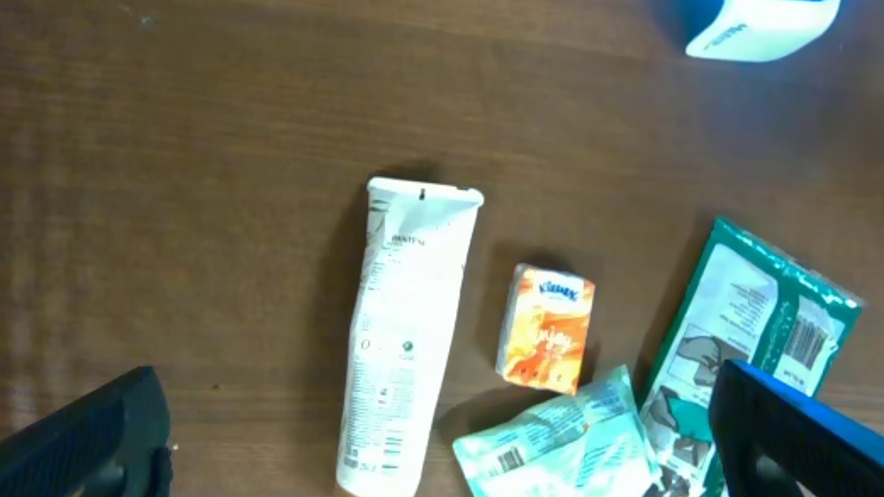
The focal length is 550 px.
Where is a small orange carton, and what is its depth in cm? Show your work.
Location: (545, 328)
Edge pixels: (534, 387), (556, 272)
Apparent span = √((556 − 534)² + (387 − 272)²) = 117 px
Real span ≈ 7.5 cm
Depth = focal length × real span ÷ apparent span = 550 × 7.5 ÷ 117 = 35.3 cm
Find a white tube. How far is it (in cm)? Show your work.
Location: (419, 226)
Edge pixels: (350, 336), (449, 348)
Apparent span = √((449 − 350)² + (348 − 336)²) = 100 px
Real span ≈ 6.1 cm
Depth = focal length × real span ÷ apparent span = 550 × 6.1 ÷ 100 = 33.5 cm
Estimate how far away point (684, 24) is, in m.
0.42
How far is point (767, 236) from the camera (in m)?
0.42
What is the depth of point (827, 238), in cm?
43.3
